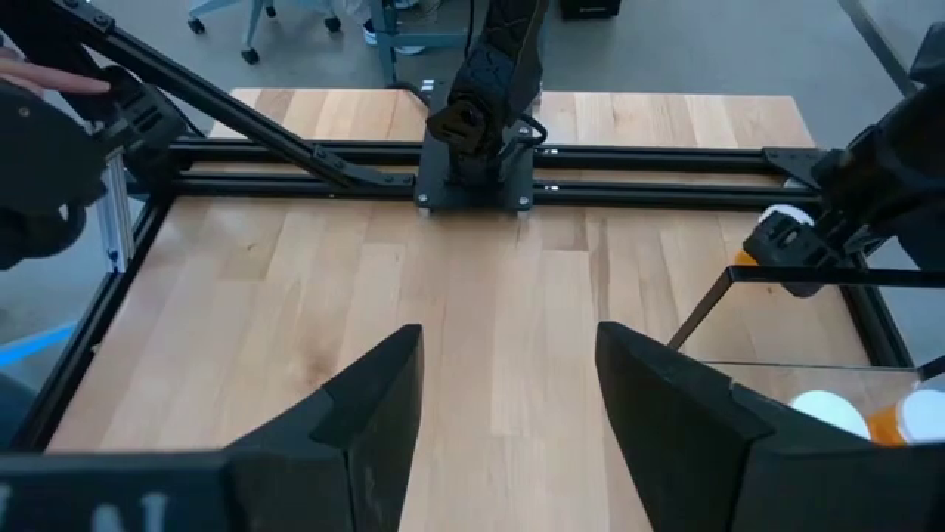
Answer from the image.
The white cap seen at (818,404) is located 28 centimetres from the end effector's fingertips.
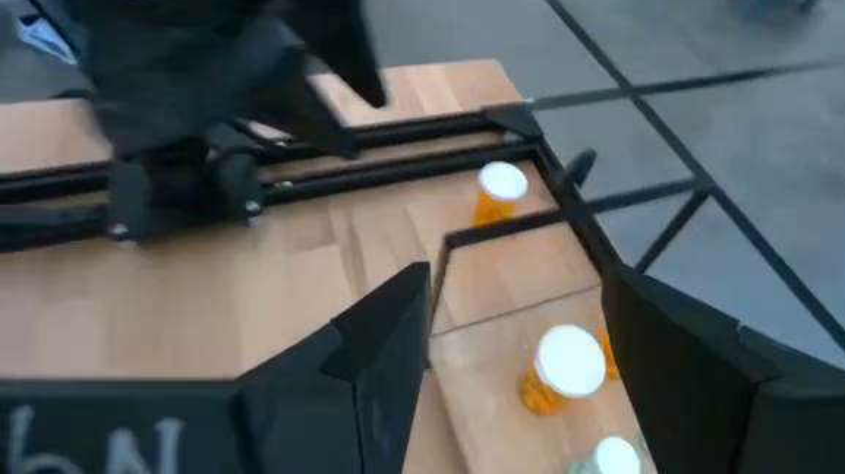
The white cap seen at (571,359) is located 22 centimetres from the end effector's fingertips.
